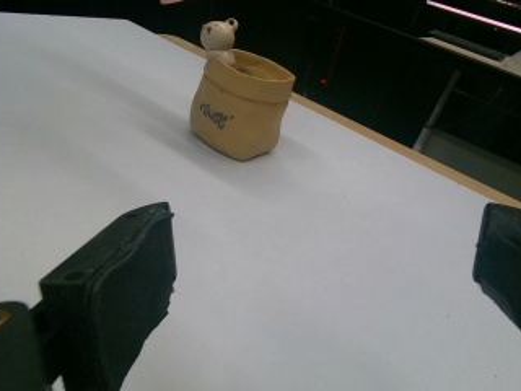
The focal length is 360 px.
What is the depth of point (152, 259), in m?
0.078
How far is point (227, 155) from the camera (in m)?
0.314
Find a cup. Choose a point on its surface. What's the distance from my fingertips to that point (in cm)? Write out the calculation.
Where the fingertips would meet: at (322, 216), depth ~ 11.2 cm
Cup: at (238, 109), depth ~ 29.1 cm
Ahead = object depth - fingertip depth = 29.1 - 11.2 = 17.9 cm
Right of the fingertips ~ -5.4 cm
Down from the fingertips ~ -7.7 cm
Straight-line distance = sqrt(ahead**2 + right**2 + down**2) = sqrt(17.9**2 + (-5.4)**2 + (-7.7)**2) = 20.2 cm
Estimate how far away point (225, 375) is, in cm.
15.6
